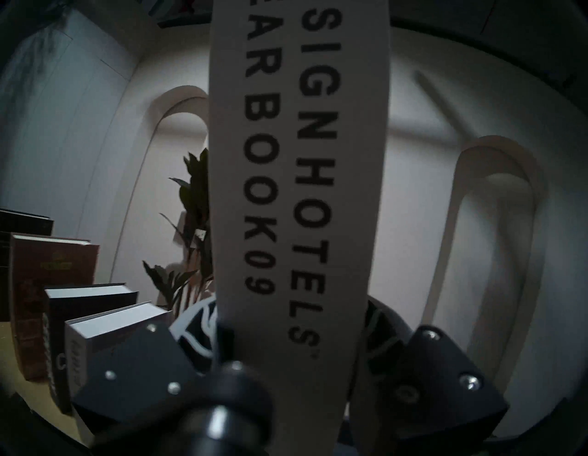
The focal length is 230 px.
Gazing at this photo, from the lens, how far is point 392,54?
1.461 m

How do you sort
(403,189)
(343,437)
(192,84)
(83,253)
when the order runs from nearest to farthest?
(343,437), (83,253), (403,189), (192,84)

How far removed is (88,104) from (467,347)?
3630 millimetres

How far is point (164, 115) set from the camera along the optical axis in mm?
2048

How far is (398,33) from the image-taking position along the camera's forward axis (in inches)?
57.80

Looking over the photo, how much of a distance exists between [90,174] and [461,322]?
3362 millimetres

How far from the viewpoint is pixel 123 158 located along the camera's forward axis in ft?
6.097

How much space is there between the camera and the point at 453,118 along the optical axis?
4.344ft

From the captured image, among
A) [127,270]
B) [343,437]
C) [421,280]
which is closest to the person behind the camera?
[343,437]

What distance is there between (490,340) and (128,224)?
123.30 inches

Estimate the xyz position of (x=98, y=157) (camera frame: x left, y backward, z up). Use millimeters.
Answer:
(1896, -1912, 700)

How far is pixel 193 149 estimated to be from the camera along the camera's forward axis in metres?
1.915

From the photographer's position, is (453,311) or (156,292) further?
(156,292)

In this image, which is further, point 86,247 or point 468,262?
point 468,262

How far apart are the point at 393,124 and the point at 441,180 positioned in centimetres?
47.8

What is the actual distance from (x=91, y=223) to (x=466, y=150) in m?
3.260

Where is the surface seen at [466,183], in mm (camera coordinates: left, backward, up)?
(-1245, -1438, 319)

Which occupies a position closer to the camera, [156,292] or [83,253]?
[83,253]

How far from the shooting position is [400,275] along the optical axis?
4.247ft

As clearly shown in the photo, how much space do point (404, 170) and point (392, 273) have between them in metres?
0.643

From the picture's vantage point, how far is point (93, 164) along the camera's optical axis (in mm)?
1876

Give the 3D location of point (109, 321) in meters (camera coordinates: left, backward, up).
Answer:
(0.236, -0.253, -0.120)

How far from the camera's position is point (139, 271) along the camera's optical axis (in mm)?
1899
